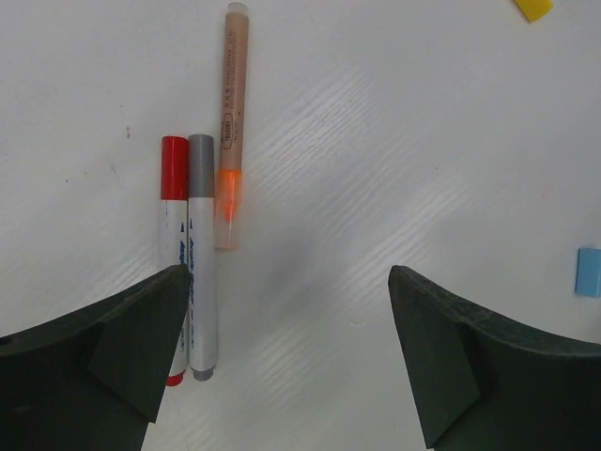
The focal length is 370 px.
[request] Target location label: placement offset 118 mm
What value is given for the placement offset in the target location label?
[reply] 118 mm
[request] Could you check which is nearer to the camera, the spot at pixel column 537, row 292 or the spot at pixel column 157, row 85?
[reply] the spot at pixel column 157, row 85
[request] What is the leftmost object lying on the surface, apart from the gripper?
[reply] A white marker with a red cap
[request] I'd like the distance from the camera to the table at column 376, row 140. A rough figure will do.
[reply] 8 inches
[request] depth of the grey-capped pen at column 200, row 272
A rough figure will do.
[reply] 7 inches
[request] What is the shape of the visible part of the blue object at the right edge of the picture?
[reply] The visible part is roughly rectangular.
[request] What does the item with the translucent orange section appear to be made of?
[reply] It appears to be made of plastic.
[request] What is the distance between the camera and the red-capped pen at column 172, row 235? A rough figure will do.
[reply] 7 inches
